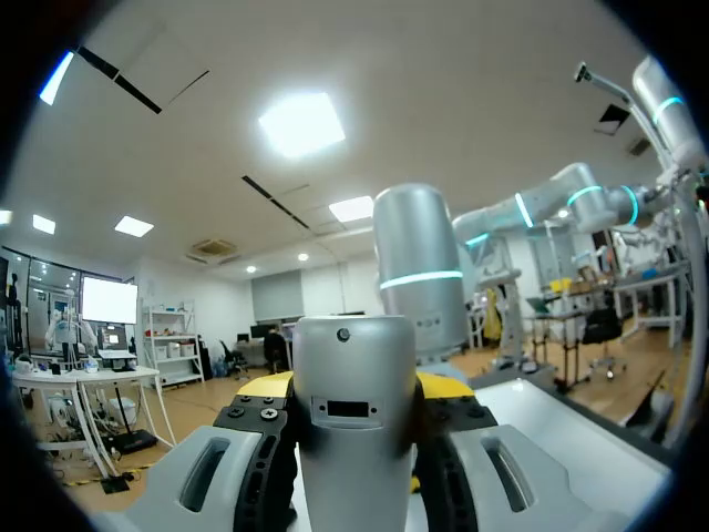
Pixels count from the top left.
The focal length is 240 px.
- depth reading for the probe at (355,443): 0.07m
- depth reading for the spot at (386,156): 2.31m
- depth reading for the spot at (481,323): 4.38m
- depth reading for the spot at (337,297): 5.05m
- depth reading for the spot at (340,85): 1.34m
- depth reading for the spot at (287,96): 1.35m
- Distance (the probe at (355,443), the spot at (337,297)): 5.03m
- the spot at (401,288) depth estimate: 0.24m
